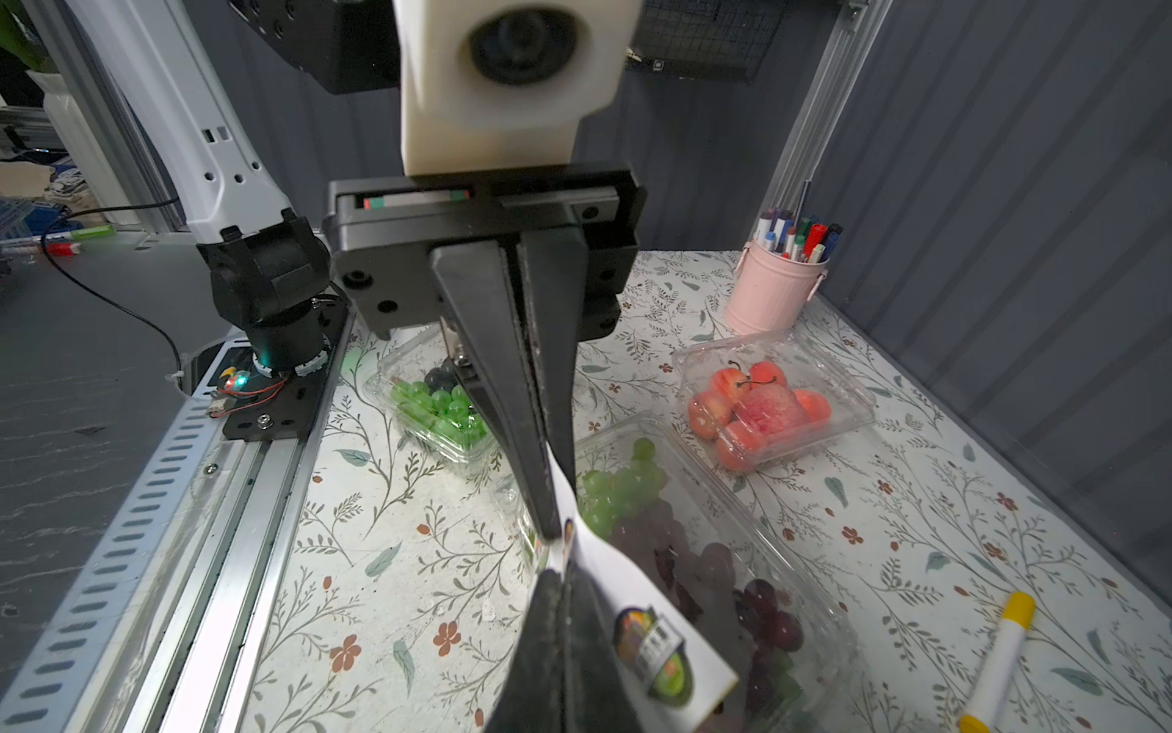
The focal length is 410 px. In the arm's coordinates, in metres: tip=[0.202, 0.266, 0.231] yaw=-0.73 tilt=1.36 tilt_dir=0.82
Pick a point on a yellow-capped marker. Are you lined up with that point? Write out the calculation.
Yellow-capped marker: pixel (1011, 630)
Spot straight below the gripper: (570, 594)
Offset right in the picture: about 0.364 m
Offset up in the picture: about 0.085 m (measured parallel to the ground, though from here the point appears below the landing spot)
Picture right, in the arm's axes = (cos(yaw), sin(yaw)) = (cos(-0.73), sin(-0.73)) = (0.745, -0.667)
Picture up, in the arm's axes = (-sin(yaw), cos(yaw)) = (0.667, 0.745)
Move = offset right * picture right + offset up * picture up = 0.364 * (0.745, -0.667) + 0.085 * (0.667, 0.745) = (0.328, -0.179) m
Goal = tip + move = (0.202, 0.266) + (0.328, -0.179) = (0.530, 0.087) m
Length of the move = sqrt(0.328^2 + (-0.179)^2) = 0.374 m
Lined up (within 0.02 m)? 0.374 >= 0.02, so no
